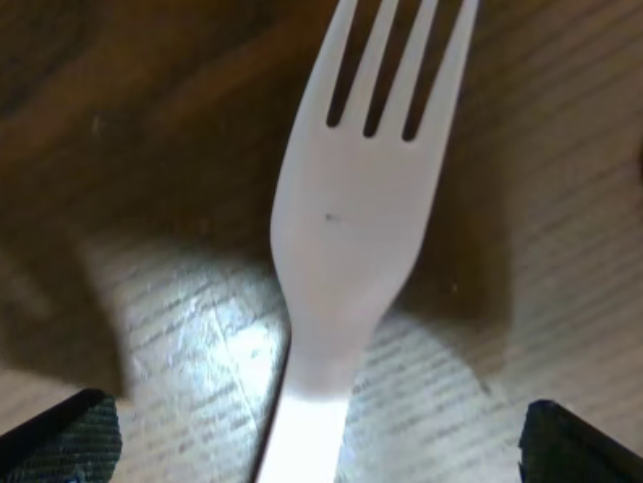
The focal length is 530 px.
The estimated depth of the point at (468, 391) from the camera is 4.3 inches.
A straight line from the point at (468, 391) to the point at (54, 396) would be 3.3 inches long.
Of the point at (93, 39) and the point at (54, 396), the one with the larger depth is the point at (54, 396).
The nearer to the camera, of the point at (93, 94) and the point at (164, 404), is the point at (93, 94).
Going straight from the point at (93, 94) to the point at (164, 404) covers 2.4 inches.
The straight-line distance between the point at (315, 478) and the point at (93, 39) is 3.7 inches.
